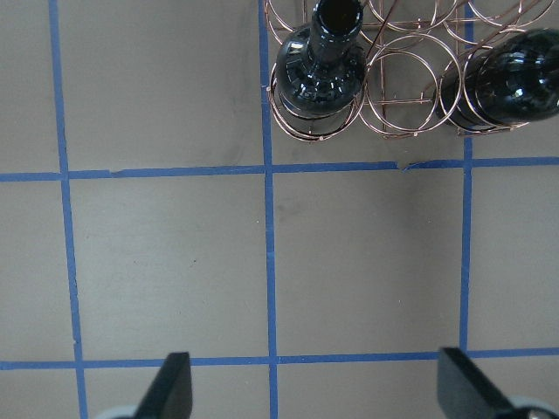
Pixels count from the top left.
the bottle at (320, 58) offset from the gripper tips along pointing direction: 12.2 cm.
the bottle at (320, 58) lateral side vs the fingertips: Right.
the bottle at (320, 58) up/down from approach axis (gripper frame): Up: 14.8 cm.
